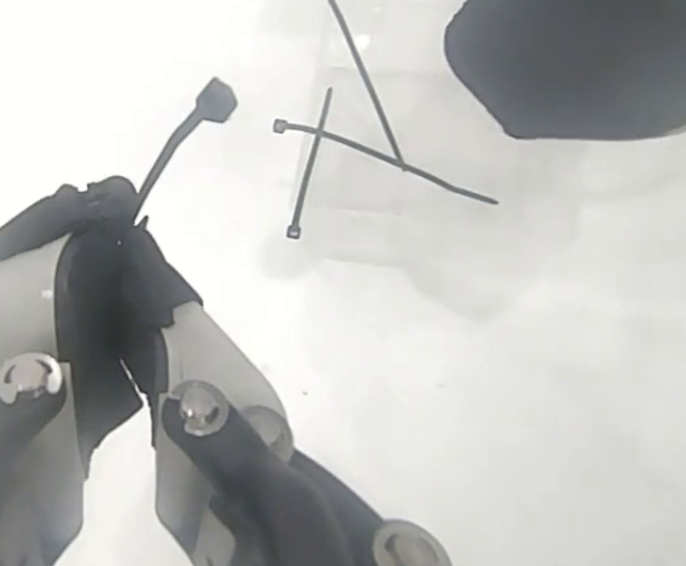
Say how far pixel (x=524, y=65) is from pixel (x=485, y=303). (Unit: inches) Approximately 5.0 inches
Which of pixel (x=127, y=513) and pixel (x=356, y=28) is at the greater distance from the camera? Pixel (x=356, y=28)
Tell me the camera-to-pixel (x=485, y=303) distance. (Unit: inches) Approximately 10.7 inches
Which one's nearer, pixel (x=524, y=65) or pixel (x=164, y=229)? Pixel (x=524, y=65)
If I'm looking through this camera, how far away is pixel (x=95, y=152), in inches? Approximately 10.9 inches
